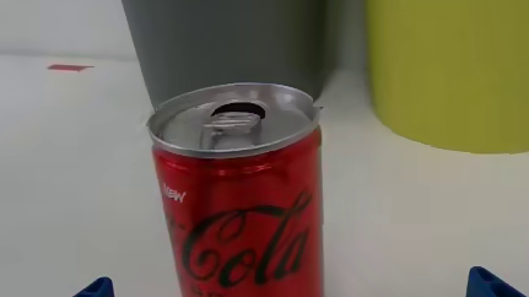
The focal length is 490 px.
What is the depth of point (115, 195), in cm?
30.3
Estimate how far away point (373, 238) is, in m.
0.252
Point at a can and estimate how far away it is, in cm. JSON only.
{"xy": [241, 190], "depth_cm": 12.6}
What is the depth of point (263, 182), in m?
0.127
